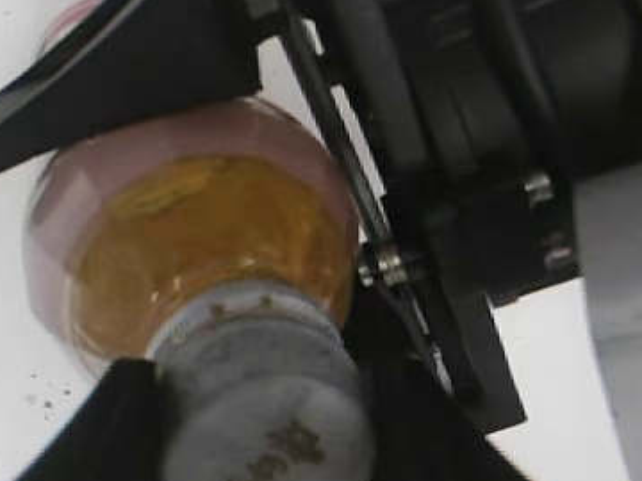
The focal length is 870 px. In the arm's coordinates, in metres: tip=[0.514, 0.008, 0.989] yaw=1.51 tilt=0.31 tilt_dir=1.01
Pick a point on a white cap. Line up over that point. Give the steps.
White cap: pixel (270, 449)
Spot straight below the gripper: (268, 430)
Offset right in the picture ≈ -0.002 m
Offset up in the picture ≈ 0.005 m, after correcting for the viewing angle (in raw pixels, the point is below the landing spot)
Picture right, in the arm's axes = (cos(yaw), sin(yaw)) = (cos(1.51), sin(1.51)) = (0.061, 0.998)
Picture up, in the arm's axes = (-sin(yaw), cos(yaw)) = (-0.998, 0.061)
Move = offset right × picture right + offset up × picture up = -0.002 × (0.061, 0.998) + 0.005 × (-0.998, 0.061) = (-0.005, -0.002) m
Target = tip + move = (0.514, 0.008) + (-0.005, -0.002) = (0.509, 0.006) m
Distance to move = √((-0.005)² + (-0.002)²) = 0.005 m
Lined up already (within 0.02 m)? 0.005 < 0.02, so yes
